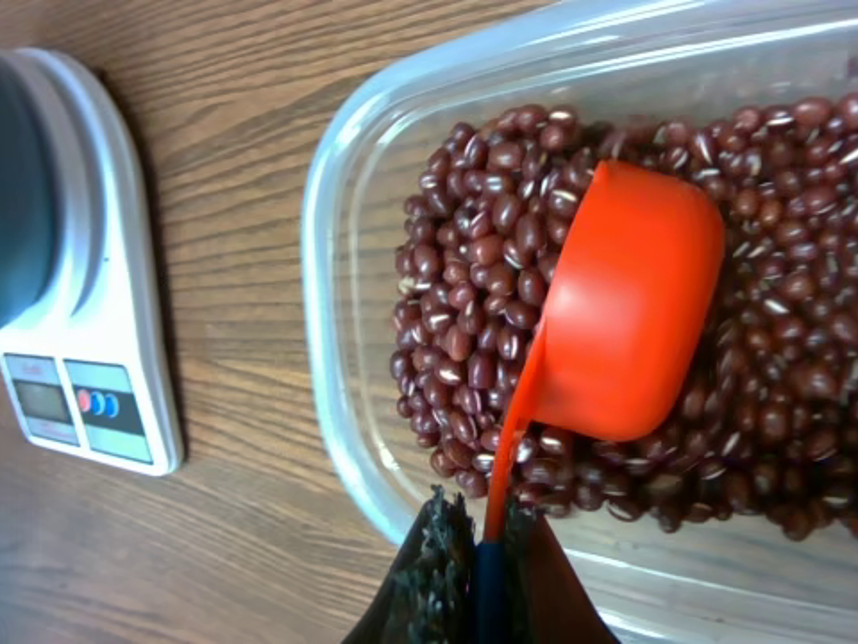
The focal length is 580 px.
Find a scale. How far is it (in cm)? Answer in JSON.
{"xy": [81, 355], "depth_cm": 30.4}
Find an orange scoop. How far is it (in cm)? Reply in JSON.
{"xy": [640, 258], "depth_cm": 11.1}
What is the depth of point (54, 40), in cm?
31.8
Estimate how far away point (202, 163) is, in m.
0.27
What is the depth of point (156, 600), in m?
0.34
